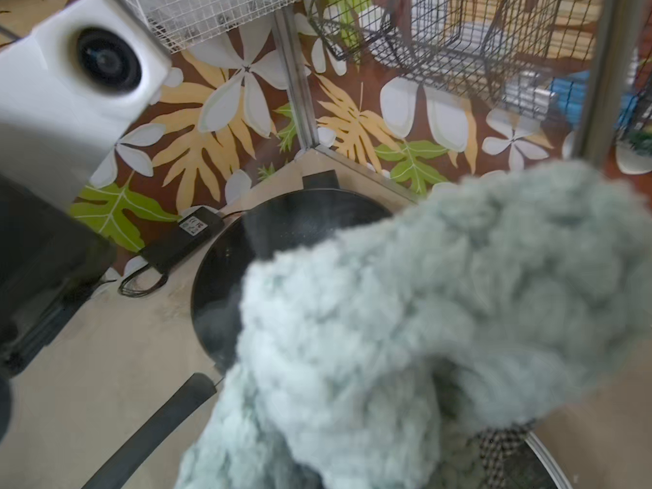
At what distance from the camera does the spot at [606, 477] appear? Answer: about 0.316 m
Can you estimate how far the spot at [384, 33] is from the spot at [20, 88]? Answer: about 0.504 m
At what distance from the camera does the spot at [310, 206] appear? Answer: about 0.562 m
Which of the spot at [111, 397] and the spot at [20, 88] is at the front, depth-wise? Answer: the spot at [20, 88]
